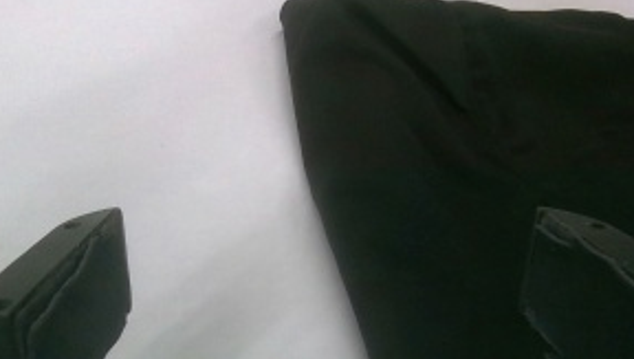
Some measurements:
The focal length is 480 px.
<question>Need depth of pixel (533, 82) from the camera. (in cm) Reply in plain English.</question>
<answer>Roughly 22.4 cm from the viewpoint.</answer>
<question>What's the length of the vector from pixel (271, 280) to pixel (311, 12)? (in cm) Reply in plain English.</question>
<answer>About 11.8 cm, straight-line.</answer>
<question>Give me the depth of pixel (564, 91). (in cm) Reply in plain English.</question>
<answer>I'd estimate 22.7 cm.</answer>
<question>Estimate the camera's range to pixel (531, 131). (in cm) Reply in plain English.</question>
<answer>21.2 cm or so.</answer>
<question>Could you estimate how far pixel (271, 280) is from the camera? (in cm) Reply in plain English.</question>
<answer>15.4 cm.</answer>
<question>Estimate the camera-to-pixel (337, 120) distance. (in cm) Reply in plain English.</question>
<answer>18.6 cm.</answer>
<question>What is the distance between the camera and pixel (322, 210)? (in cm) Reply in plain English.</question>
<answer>Roughly 17.1 cm from the viewpoint.</answer>
